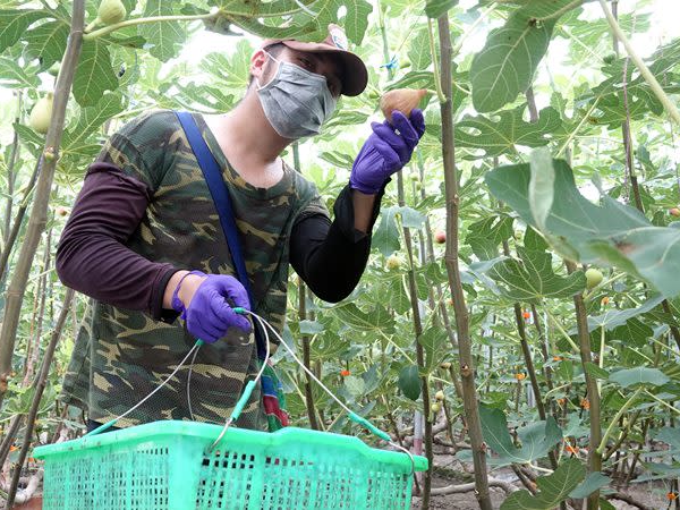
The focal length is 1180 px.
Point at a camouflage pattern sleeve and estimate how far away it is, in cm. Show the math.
Pixel: (143, 147)
Edges: (121, 170), (173, 113)
Apparent size = √((173 - 121)² + (170 - 113)²) = 77 px
Physical size ≈ 14.7 cm
Depth = focal length × physical size / apparent size = 1180 × 14.7 / 77 = 225.3 cm
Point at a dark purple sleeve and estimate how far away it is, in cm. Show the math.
Pixel: (105, 244)
Edges: (92, 164), (126, 307)
Apparent size = √((126 - 92)² + (307 - 164)²) = 147 px
Physical size ≈ 26.7 cm
Depth = focal length × physical size / apparent size = 1180 × 26.7 / 147 = 214.3 cm
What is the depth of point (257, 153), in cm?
241.0
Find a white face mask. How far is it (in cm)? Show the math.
Pixel: (296, 101)
Edges: (264, 51), (319, 132)
Apparent size = √((319 - 264)² + (132 - 51)²) = 98 px
Physical size ≈ 19.8 cm
Depth = focal length × physical size / apparent size = 1180 × 19.8 / 98 = 238.4 cm
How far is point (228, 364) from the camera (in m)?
2.293
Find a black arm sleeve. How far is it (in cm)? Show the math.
Pixel: (332, 249)
Edges: (316, 295), (349, 186)
Apparent size = √((349 - 316)² + (295 - 186)²) = 114 px
Physical size ≈ 23.0 cm
Depth = focal length × physical size / apparent size = 1180 × 23.0 / 114 = 238.1 cm
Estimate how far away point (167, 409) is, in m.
2.260
